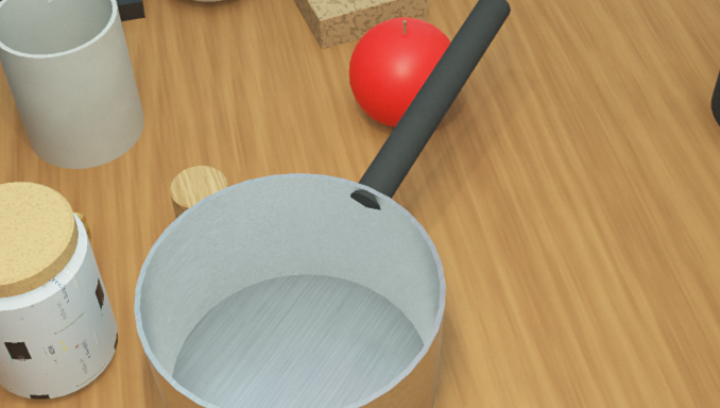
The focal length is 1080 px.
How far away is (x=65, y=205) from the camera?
0.605m

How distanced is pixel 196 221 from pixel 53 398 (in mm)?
143

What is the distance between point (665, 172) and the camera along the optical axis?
0.769 meters

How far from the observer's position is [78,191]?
30.37 inches

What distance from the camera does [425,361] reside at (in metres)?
0.566

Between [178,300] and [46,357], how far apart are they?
85mm

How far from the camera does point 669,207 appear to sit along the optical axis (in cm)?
74.7

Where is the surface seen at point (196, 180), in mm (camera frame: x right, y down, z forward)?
(-106, -16, 707)

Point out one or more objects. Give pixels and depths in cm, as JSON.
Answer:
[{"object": "pot", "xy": [307, 307], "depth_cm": 69.4}, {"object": "mug", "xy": [73, 86], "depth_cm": 73.0}, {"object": "jar", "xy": [29, 289], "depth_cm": 58.1}]

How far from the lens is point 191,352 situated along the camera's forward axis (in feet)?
2.208

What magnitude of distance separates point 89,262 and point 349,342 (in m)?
0.168

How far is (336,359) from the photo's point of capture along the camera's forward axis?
2.188 ft

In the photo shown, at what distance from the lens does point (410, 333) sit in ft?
2.227

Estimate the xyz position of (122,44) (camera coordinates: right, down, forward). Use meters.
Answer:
(-0.165, -0.111, 0.752)

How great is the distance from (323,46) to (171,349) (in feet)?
1.014
